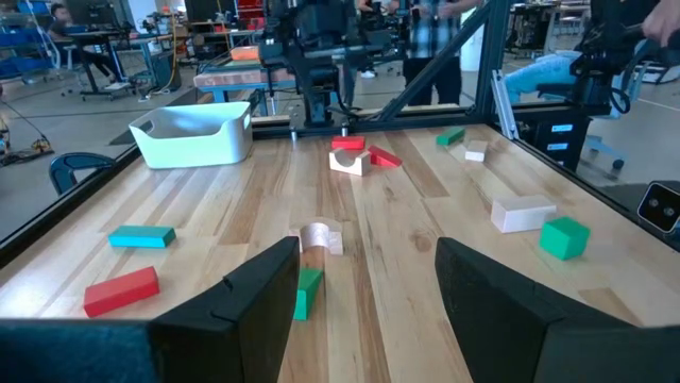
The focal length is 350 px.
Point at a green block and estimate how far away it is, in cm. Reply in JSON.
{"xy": [565, 234], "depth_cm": 34.2}
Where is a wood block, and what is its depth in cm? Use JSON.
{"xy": [521, 213], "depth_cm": 38.8}
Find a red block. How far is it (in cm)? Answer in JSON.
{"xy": [112, 294], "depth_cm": 32.0}
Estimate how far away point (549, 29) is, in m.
3.841
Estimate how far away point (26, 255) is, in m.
0.406
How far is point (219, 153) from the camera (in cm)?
61.4
